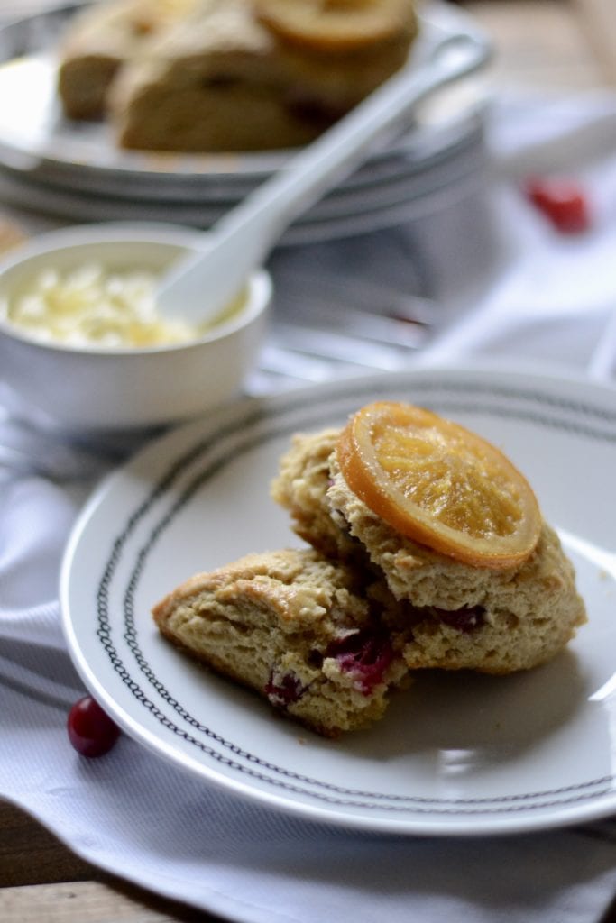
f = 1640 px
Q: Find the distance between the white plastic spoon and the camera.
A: 25.6 inches
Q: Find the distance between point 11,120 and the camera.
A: 31.2 inches
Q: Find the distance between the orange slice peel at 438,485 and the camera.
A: 17.5 inches
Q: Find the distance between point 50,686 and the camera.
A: 19.0 inches
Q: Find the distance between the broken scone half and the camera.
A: 17.6 inches
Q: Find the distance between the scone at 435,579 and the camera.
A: 17.3 inches
